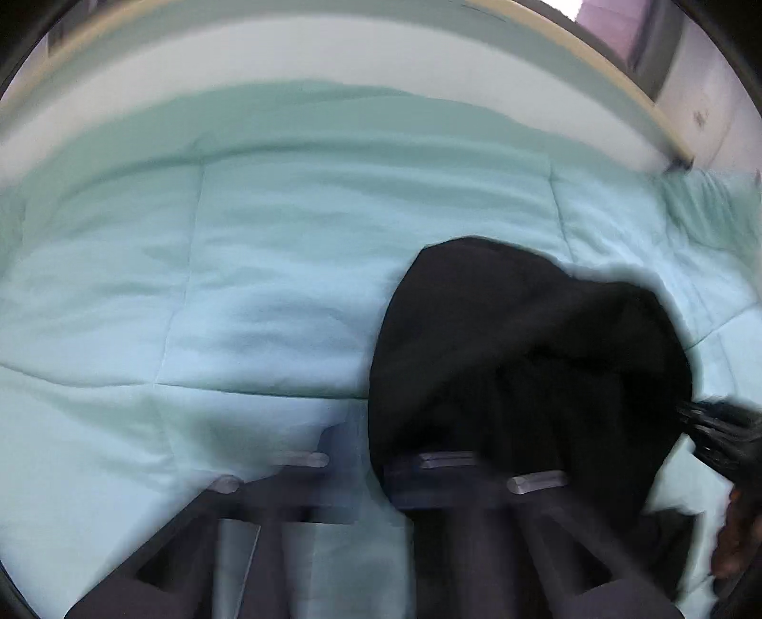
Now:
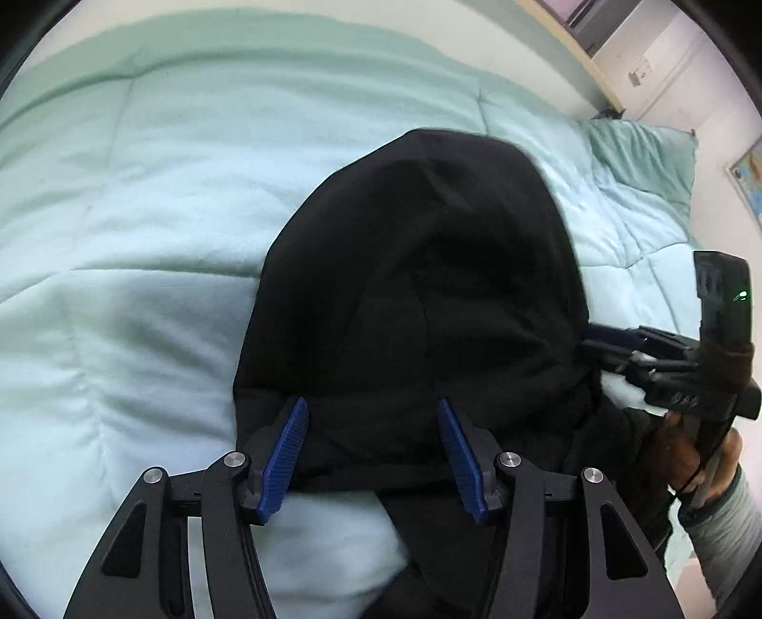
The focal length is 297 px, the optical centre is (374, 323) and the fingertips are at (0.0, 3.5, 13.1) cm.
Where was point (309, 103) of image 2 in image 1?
[375, 204]
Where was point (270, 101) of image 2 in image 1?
[337, 203]
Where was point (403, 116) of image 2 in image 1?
[472, 212]
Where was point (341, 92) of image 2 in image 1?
[407, 190]
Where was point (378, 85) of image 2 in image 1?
[448, 175]
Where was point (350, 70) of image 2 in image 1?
[417, 160]
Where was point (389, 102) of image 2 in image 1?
[457, 197]
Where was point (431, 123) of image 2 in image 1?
[501, 217]
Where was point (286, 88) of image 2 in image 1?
[352, 188]
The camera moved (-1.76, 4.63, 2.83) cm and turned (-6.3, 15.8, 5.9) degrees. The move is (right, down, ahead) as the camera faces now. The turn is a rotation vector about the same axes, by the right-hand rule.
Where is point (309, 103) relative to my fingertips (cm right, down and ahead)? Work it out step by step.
Same point in image 1: (375, 204)
Lens distortion: too large to triangulate
Estimated depth: about 15.9 cm
Right of the camera: about -4.5 cm
Down from the camera: about -15.2 cm
From the fingertips = (right, down, depth) - fingertips = (-4.5, -15.2, 15.9) - (0.0, 3.5, 13.1) = (-4.5, -18.7, 2.8) cm
Would the fingertips close on that exact spot? no
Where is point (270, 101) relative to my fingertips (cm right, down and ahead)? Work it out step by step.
Same point in image 1: (337, 203)
Lens distortion: too large to triangulate
Estimated depth: about 14.6 cm
Right of the camera: about -6.9 cm
Down from the camera: about -14.7 cm
From the fingertips = (right, down, depth) - fingertips = (-6.9, -14.7, 14.6) - (0.0, 3.5, 13.1) = (-6.9, -18.2, 1.5) cm
Would the fingertips close on that exact spot? no
